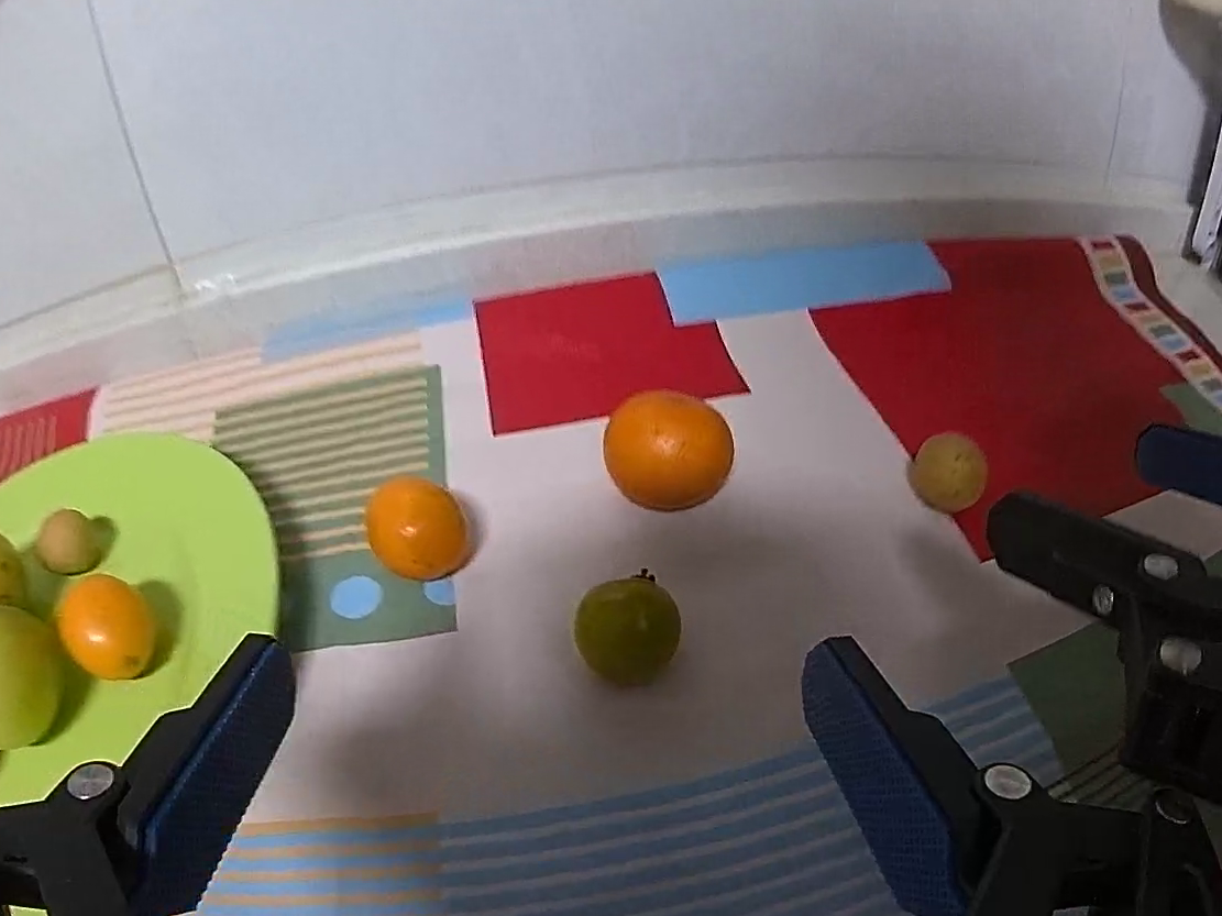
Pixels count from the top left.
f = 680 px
Between the green fruit at <626, 627> and the yellowish fruit at <948, 468>, the one lying at greater depth is the yellowish fruit.
Measured across, the green fruit at <626, 627> comes to 28 millimetres.
From the lens, the lime green plate is about 227 millimetres away.
